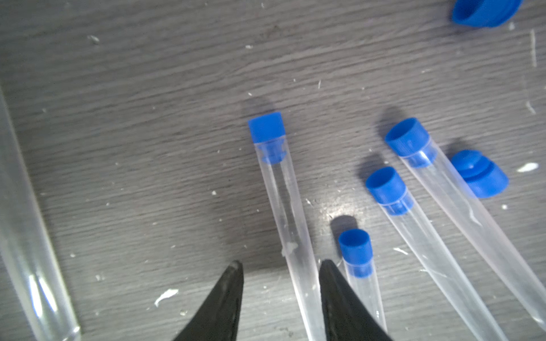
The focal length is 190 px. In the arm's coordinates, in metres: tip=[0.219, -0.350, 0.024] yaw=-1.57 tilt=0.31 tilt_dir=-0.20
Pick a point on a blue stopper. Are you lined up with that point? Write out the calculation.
Blue stopper: at (486, 179)
Spot straight below the gripper: (275, 258)
Offset right in the image ~ 0.097 m
Offset up in the image ~ 0.044 m
Image right, in the arm's axes = (cos(yaw), sin(yaw)) = (cos(-1.57), sin(-1.57)) = (0.001, -1.000)
Image up, in the arm's axes = (-sin(yaw), cos(yaw)) = (1.000, 0.001)
Move = offset right * image right + offset up * image up = 0.097 * (0.001, -1.000) + 0.044 * (1.000, 0.001) = (0.044, -0.097) m
Target = tip + move = (0.219, -0.350) + (0.044, -0.097) = (0.263, -0.447) m
Length of the move = sqrt(0.044**2 + (-0.097)**2) = 0.107 m
Lined up (within 0.02 m)? 0.107 >= 0.02, so no
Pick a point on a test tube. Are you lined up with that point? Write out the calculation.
Test tube: at (266, 126)
Spot straight below the gripper: (275, 258)
Offset right in the image ~ -0.004 m
Offset up in the image ~ 0.068 m
Image right, in the arm's axes = (cos(yaw), sin(yaw)) = (cos(-1.57), sin(-1.57)) = (0.001, -1.000)
Image up, in the arm's axes = (-sin(yaw), cos(yaw)) = (1.000, 0.001)
Move = offset right * image right + offset up * image up = -0.004 * (0.001, -1.000) + 0.068 * (1.000, 0.001) = (0.068, 0.004) m
Target = tip + move = (0.219, -0.350) + (0.068, 0.004) = (0.287, -0.346) m
Length of the move = sqrt(0.068**2 + 0.004**2) = 0.068 m
Lined up (within 0.02 m)? 0.068 >= 0.02, so no
